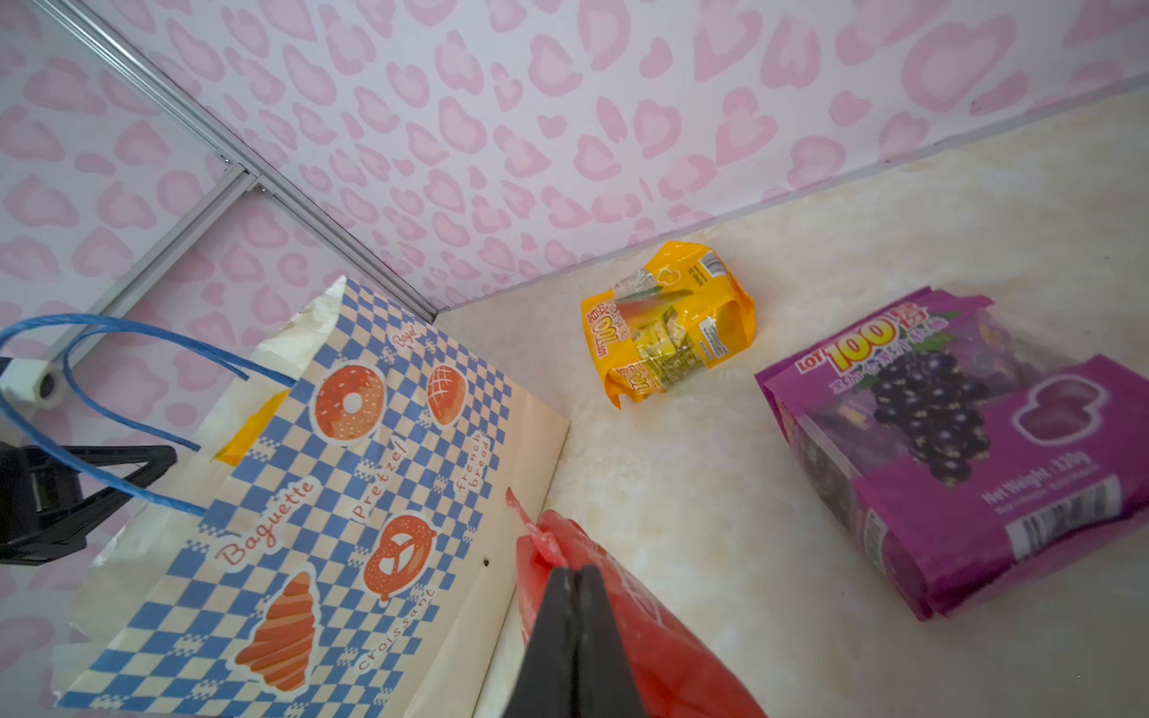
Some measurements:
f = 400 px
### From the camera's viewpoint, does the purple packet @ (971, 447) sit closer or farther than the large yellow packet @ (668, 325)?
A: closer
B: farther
A

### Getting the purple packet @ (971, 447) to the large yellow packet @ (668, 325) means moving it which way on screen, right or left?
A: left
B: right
A

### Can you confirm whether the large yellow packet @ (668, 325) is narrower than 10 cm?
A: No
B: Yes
A

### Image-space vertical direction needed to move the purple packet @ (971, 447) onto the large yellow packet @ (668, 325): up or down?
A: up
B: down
A

